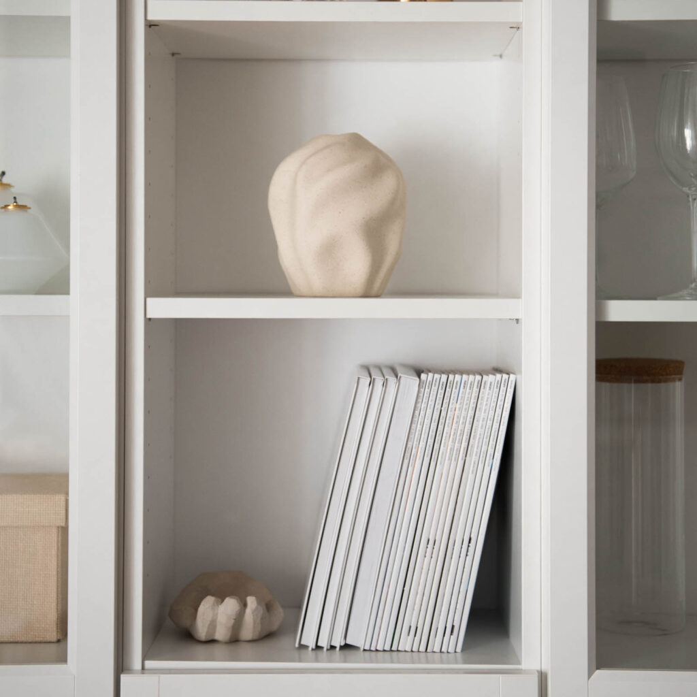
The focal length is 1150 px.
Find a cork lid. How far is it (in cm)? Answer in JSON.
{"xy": [638, 370], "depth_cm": 113.6}
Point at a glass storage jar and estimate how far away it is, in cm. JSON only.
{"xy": [639, 494], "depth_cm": 114.0}
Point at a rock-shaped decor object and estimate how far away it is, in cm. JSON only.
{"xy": [338, 216], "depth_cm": 118.4}
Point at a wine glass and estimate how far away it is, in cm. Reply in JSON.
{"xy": [612, 148], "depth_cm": 113.7}
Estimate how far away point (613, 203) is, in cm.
113.0
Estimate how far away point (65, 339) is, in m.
1.144
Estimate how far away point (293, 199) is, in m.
1.202
